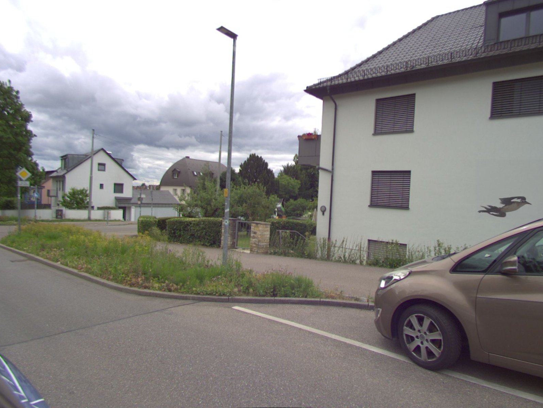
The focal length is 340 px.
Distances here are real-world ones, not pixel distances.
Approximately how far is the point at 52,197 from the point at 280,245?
49607 mm

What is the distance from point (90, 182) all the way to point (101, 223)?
10.2 meters

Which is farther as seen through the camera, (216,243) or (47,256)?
(216,243)

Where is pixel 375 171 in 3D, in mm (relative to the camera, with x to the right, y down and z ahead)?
(4114, -1234, 13232)

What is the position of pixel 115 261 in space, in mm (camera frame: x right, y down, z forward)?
(-3962, 1418, 8728)

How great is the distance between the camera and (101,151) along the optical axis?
43941 mm

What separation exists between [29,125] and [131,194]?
14.1 m

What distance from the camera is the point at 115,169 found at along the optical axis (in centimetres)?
4527

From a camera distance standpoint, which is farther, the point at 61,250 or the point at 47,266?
the point at 61,250

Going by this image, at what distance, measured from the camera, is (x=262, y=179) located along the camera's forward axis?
2391 inches

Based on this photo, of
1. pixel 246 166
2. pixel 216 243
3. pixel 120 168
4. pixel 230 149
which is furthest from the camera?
pixel 246 166

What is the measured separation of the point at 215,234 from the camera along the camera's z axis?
557 inches

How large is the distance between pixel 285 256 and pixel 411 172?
18.3 ft

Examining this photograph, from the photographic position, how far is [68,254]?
10.5 metres

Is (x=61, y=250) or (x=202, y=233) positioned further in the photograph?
(x=202, y=233)

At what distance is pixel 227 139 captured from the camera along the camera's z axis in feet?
29.3

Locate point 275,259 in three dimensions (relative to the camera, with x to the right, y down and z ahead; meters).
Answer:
(0.13, 1.78, 11.19)

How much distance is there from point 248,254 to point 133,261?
15.2ft

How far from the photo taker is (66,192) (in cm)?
4190

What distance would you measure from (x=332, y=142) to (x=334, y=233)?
3805 millimetres

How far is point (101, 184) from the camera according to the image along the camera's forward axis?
4431 cm

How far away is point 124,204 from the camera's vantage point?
4501 centimetres

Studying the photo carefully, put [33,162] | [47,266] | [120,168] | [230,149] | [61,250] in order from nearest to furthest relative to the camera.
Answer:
[230,149] → [47,266] → [61,250] → [33,162] → [120,168]
